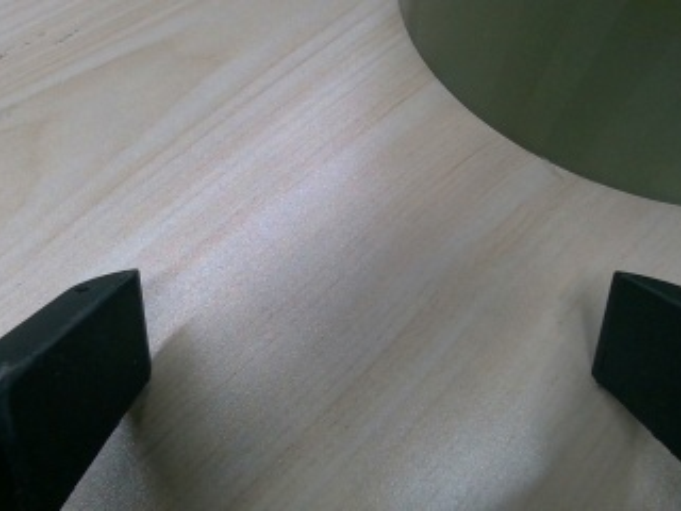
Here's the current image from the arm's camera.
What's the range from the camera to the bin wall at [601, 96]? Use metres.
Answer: 0.102 m.
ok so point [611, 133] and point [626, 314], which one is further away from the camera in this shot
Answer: Point [611, 133].
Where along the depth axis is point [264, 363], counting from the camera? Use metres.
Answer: 0.098 m.
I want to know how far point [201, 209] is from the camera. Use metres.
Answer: 0.114 m.
